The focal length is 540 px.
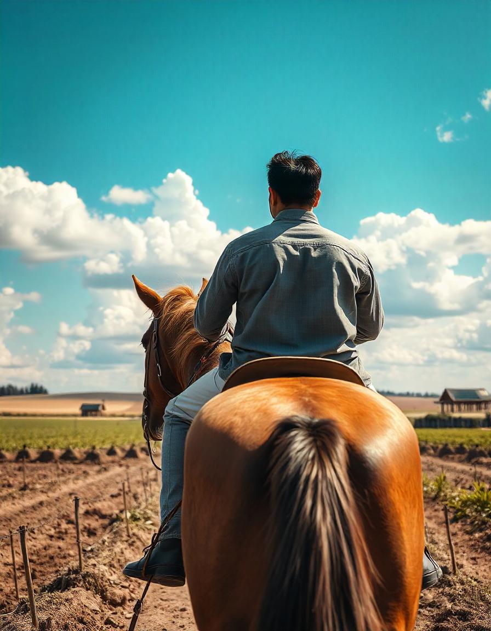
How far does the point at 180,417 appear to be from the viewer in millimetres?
3143

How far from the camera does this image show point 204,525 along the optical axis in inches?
78.8

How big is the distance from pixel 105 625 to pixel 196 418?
6.20 meters

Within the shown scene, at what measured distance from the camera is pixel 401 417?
2184 mm

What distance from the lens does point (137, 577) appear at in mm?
3010

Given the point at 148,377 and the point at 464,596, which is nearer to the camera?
the point at 148,377

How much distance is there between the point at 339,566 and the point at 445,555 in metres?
9.37

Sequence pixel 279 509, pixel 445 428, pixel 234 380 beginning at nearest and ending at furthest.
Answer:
pixel 279 509
pixel 234 380
pixel 445 428

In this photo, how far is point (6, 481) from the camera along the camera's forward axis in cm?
2103

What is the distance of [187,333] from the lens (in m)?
3.93

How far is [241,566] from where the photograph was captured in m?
1.86

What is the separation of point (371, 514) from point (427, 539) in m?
10.5

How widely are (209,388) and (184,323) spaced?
108 centimetres

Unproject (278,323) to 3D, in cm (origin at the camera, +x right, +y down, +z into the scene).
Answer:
(16, 4, 260)

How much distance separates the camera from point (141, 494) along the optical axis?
1823 centimetres

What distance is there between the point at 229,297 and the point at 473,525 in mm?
12077

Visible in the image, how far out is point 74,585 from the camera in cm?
786

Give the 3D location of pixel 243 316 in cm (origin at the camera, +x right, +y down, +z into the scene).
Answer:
(-1, 0, 281)

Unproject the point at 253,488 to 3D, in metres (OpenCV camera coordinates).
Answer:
(0.03, 0.59, 1.85)

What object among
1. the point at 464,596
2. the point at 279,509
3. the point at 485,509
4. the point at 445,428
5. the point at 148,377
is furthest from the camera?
the point at 445,428

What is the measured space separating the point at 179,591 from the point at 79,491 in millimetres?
11673

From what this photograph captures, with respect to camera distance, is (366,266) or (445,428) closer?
(366,266)

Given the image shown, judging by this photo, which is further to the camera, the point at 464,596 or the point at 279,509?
the point at 464,596
